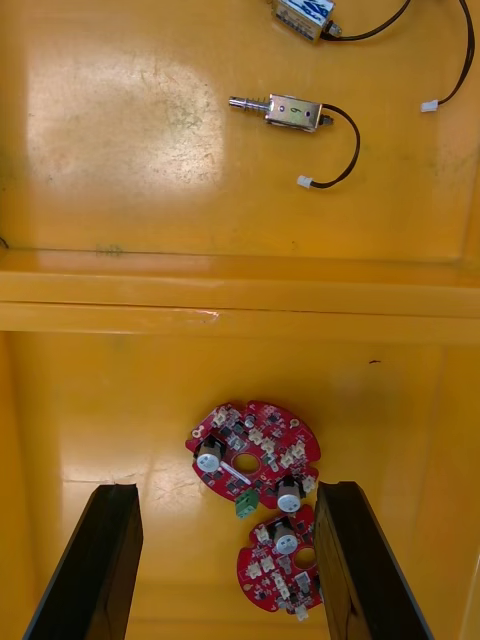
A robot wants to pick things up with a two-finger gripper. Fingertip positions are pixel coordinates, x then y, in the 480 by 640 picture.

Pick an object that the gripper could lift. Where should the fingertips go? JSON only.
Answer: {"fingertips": [[265, 144], [280, 78]]}

